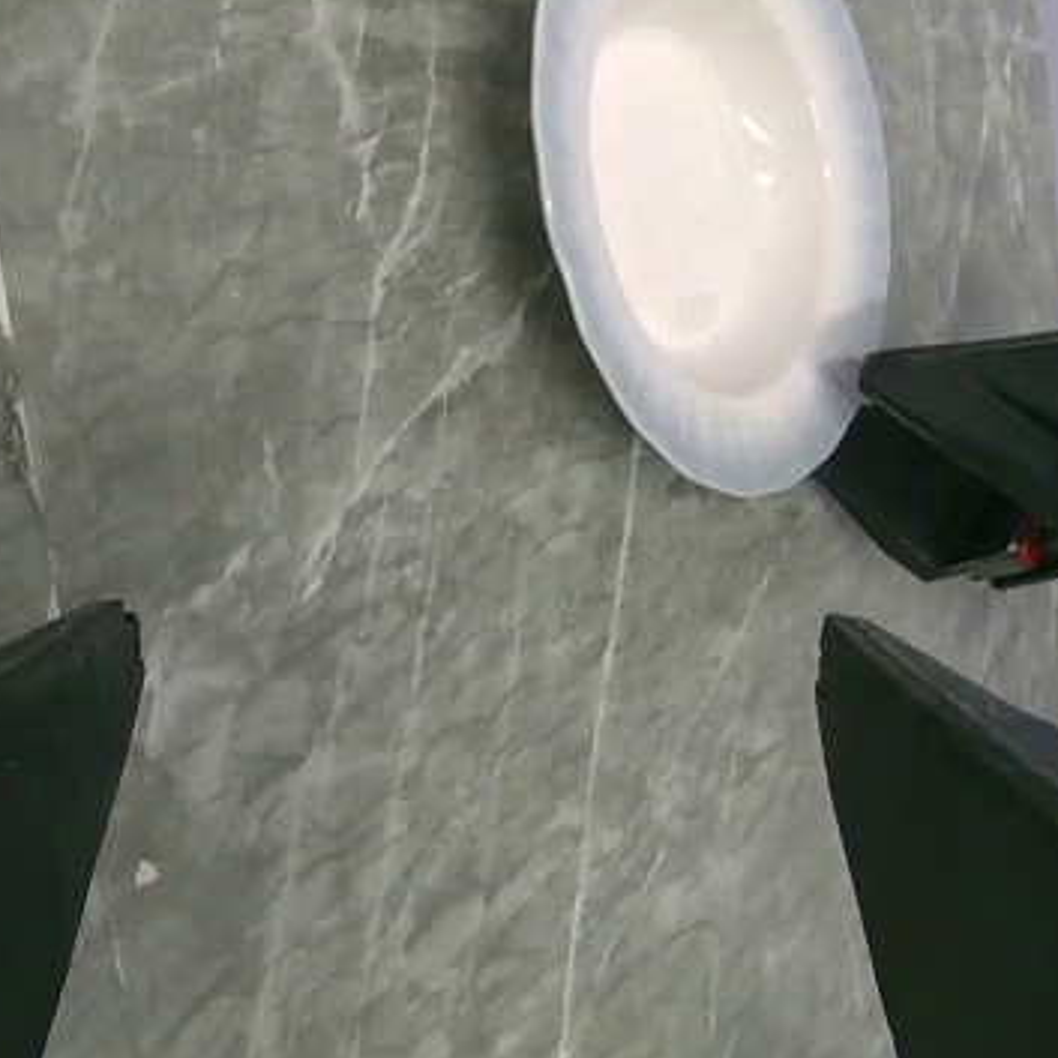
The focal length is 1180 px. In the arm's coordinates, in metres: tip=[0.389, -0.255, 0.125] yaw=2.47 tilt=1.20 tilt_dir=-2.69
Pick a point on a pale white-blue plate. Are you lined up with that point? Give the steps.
Pale white-blue plate: pixel (711, 160)
Going straight down, the gripper lands at: (62, 628)
Gap right in the image ≈ 0.193 m
Gap up in the image ≈ 0.149 m
Image right, in the arm's axes = (cos(yaw), sin(yaw)) = (cos(2.47), sin(2.47)) = (-0.783, 0.622)
Image up, in the arm's axes = (-sin(yaw), cos(yaw)) = (-0.622, -0.783)
Move = gap right × image right + gap up × image up = 0.193 × (-0.783, 0.622) + 0.149 × (-0.622, -0.783) = (-0.244, 0.003) m
Target = tip + move = (0.389, -0.255) + (-0.244, 0.003) = (0.145, -0.252) m
Length of the move = √((-0.244)² + 0.003²) = 0.244 m
Lined up (within 0.02 m)? 0.244 ≥ 0.02, so no
